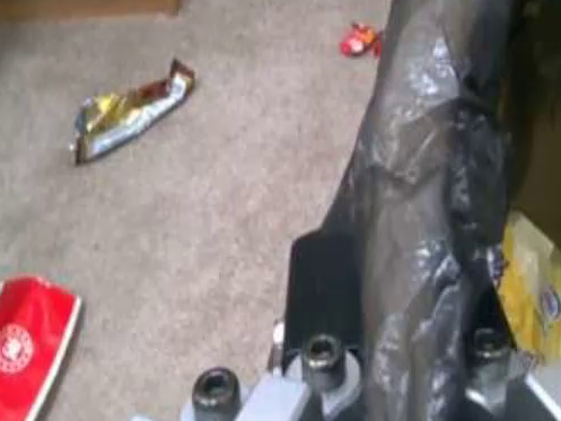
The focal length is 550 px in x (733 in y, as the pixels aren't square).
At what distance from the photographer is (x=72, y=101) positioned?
2.863ft

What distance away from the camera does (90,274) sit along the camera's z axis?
2.203 ft

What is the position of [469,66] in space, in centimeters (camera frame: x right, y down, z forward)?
(4.1, -2.3, 11.5)

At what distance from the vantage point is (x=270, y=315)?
618mm

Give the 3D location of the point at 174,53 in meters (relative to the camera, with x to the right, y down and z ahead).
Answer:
(-0.174, -0.195, 0.929)

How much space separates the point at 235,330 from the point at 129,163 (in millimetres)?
276

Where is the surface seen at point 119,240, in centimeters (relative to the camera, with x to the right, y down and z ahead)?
(-19.7, 2.8, 69.9)

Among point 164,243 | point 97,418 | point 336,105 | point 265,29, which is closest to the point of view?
point 97,418

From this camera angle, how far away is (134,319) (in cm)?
63.0

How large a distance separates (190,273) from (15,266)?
21.5 cm

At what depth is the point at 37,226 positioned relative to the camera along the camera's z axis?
2.380 feet

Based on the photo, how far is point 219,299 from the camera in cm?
63.6

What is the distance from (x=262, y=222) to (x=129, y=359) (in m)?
0.198

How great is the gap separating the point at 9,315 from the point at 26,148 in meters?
0.289

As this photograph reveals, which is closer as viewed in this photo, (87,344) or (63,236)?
(87,344)

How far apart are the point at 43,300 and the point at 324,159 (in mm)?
365

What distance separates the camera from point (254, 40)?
0.935m

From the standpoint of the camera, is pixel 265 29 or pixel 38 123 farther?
pixel 265 29

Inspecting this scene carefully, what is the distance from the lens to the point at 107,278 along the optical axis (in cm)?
66.7

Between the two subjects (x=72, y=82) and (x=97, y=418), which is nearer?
(x=97, y=418)

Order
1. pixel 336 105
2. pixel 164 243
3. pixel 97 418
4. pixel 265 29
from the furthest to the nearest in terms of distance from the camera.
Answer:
pixel 265 29
pixel 336 105
pixel 164 243
pixel 97 418

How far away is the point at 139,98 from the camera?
809 millimetres

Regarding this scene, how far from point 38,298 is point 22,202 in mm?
183
